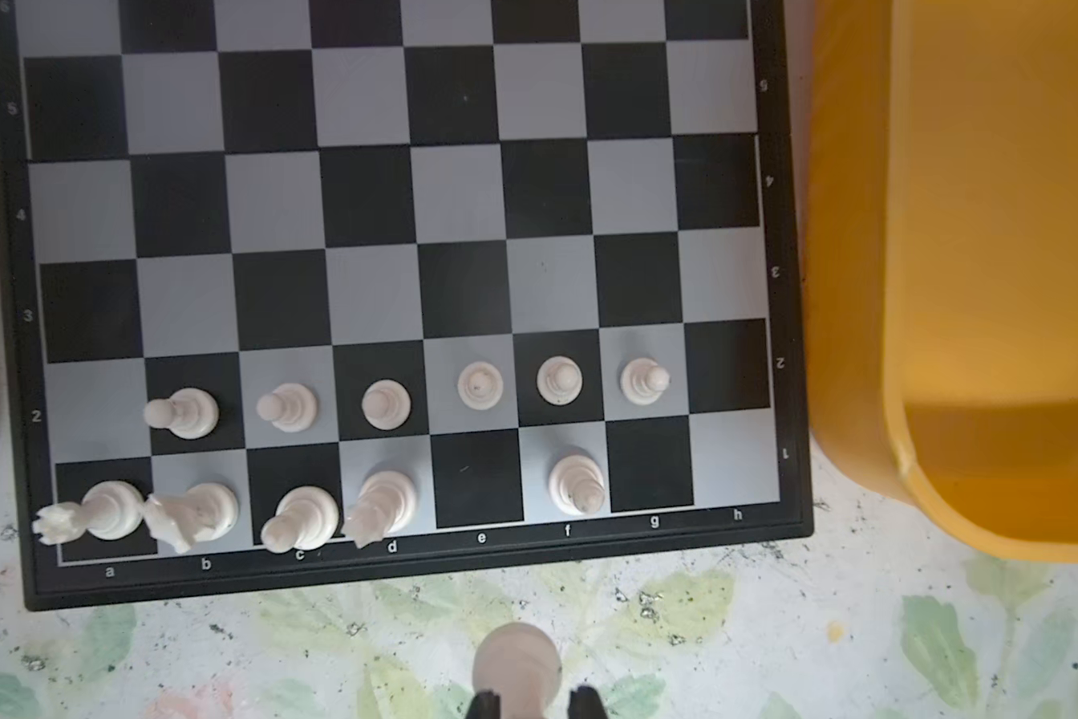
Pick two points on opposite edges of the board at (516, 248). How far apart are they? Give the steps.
Physical size ~ 27.8 cm
Endpoints: (5, 281), (794, 231)
Apparent size = sqrt((794 - 5)**2 + (281 - 231)**2) = 791 px
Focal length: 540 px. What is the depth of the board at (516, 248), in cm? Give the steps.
Depth = focal length * physical size / apparent size = 540 * 27.8 / 791 = 19.0 cm
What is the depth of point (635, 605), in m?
0.217
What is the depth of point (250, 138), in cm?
18.8
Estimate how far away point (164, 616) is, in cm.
20.3
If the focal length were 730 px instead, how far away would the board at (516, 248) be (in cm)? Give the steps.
Depth = focal length * physical size / apparent size = 730 * 27.8 / 791 = 25.7 cm
